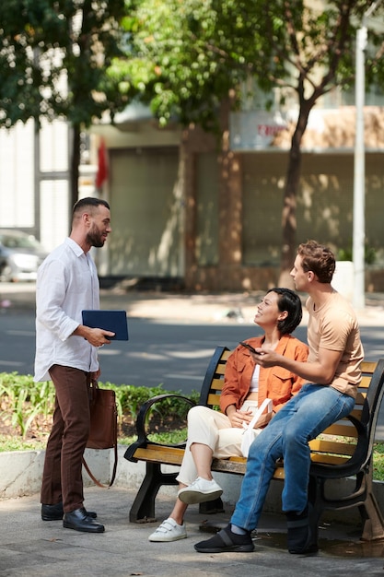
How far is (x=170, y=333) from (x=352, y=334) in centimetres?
1991

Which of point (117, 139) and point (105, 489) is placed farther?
point (117, 139)

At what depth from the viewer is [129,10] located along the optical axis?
39.3 m

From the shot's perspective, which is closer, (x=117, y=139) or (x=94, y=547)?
(x=94, y=547)

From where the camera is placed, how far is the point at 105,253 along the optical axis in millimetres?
51105

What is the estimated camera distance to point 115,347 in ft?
85.9

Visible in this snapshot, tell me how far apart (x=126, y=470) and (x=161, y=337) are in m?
16.4

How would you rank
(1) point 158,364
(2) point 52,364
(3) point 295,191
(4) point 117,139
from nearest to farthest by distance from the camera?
(2) point 52,364 < (1) point 158,364 < (3) point 295,191 < (4) point 117,139

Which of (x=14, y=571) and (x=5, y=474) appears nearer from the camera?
(x=14, y=571)

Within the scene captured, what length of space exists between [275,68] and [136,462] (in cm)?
3198

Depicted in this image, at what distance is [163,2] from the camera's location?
126 ft

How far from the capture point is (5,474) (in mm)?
11314

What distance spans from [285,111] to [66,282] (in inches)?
1388

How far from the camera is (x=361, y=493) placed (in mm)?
9680

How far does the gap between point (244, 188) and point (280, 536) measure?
3769 centimetres

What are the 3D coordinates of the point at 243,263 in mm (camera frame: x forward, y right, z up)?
(47481, 1361, 668)

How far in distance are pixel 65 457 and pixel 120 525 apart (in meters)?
0.50

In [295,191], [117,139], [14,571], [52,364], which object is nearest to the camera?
[14,571]

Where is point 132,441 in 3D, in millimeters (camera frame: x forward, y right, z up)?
(12729, -423, -1078)

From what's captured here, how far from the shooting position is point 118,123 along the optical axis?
156 ft

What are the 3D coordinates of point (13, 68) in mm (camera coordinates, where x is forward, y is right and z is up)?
(38980, -3870, 4757)

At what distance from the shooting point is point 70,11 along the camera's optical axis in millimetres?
38293

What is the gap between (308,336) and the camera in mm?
9733
